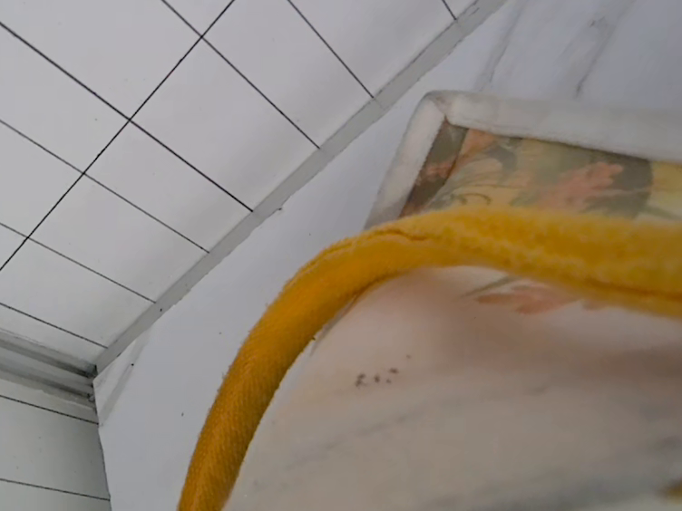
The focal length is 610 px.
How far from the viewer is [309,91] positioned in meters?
0.496

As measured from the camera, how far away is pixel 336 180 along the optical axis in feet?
1.583

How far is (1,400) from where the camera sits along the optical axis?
495 millimetres

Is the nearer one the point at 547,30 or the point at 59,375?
the point at 547,30

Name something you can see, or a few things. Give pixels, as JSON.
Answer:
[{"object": "yellow handle", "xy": [595, 264]}]

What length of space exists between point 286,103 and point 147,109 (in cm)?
11.2

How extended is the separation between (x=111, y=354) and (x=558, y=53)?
43.0cm

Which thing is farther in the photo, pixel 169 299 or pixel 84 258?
pixel 169 299

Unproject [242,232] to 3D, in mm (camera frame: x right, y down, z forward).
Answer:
(-85, -18, 522)

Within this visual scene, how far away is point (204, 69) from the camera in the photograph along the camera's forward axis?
44.4cm

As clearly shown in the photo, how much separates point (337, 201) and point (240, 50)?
0.413 ft

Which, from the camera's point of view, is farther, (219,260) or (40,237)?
(219,260)

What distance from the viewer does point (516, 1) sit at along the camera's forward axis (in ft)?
1.512

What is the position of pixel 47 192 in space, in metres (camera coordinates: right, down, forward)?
(-0.230, -0.048, 0.446)

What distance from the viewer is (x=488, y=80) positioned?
1.463 feet

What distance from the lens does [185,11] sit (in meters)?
0.410

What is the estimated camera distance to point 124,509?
1.545 ft

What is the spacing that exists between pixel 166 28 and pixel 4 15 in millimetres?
108
